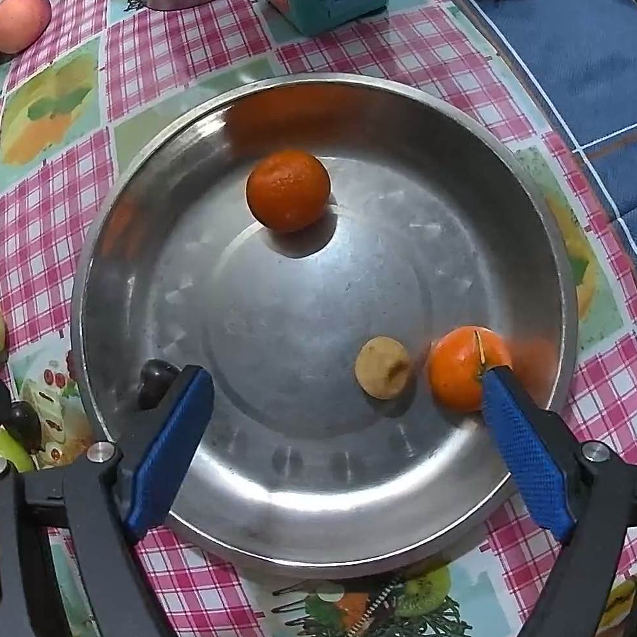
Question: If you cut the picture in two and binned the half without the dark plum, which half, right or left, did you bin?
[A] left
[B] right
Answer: [B]

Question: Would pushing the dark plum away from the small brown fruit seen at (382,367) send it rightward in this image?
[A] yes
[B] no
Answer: [B]

